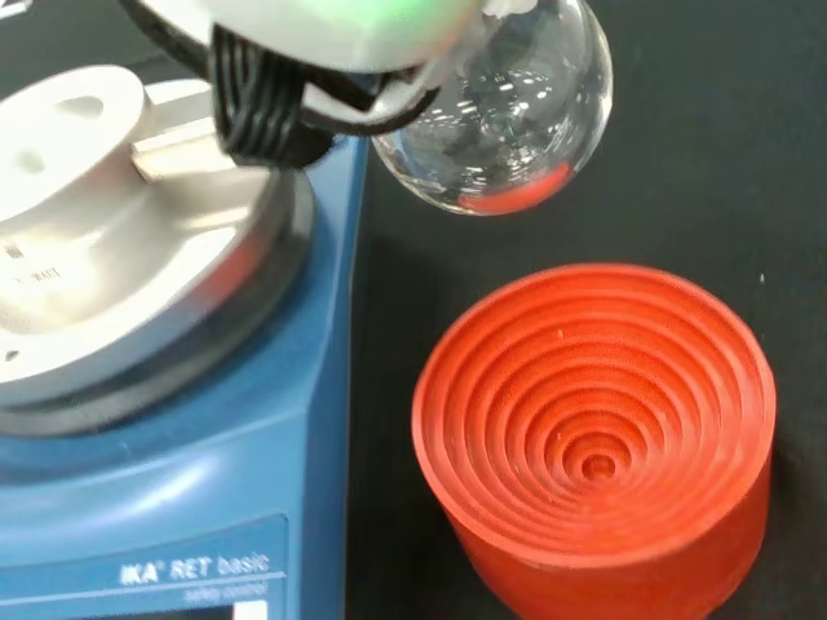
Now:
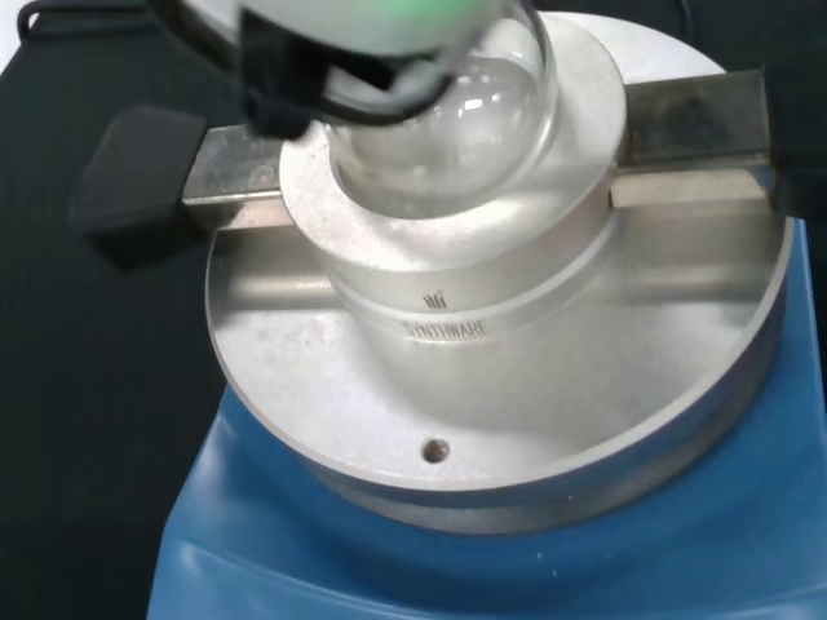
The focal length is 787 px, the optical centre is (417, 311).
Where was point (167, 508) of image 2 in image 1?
out of view
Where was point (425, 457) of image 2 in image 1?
[4, 361]
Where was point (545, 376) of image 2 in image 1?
[100, 292]
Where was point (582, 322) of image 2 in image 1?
[130, 254]
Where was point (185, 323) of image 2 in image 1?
out of view
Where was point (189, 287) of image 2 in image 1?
out of view
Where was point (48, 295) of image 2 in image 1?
out of view
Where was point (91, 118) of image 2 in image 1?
out of view
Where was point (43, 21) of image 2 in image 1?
out of view
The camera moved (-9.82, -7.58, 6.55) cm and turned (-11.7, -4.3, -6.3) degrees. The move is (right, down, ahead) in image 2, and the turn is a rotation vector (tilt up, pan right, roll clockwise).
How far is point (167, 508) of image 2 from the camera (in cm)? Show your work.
In image 1: out of view, so can't triangulate
Estimated depth ≈ 27.6 cm
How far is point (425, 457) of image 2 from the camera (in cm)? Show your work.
In image 1: (4, 361)
Lens distortion: small
Without the rotation = (4, 361) rotated by (11.7, 4.3, 6.3) degrees = (78, 159)
Parallax in x = 78 - 425 = -347 px
Pixels from centre = 78 - 417 = -339 px
Depth = (focal length × move right - pixels from centre × move ahead) / parallax = (787 × (-9.82) - (-339) × 6.55) / (-347) = (-7728.34 - (-2220.45)) / (-347) = -5507.89 / (-347) = 15.9 cm
